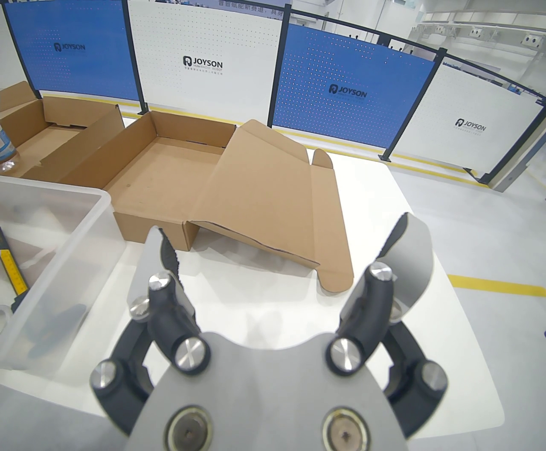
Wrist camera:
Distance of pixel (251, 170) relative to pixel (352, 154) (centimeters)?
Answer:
approximately 220.3 centimeters
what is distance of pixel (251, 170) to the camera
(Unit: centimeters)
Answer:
approximately 38.9 centimeters
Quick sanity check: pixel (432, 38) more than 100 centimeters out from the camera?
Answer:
yes
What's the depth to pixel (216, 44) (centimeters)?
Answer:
approximately 182.5 centimeters
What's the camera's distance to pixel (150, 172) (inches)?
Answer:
approximately 16.5 inches
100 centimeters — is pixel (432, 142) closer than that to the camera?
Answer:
no
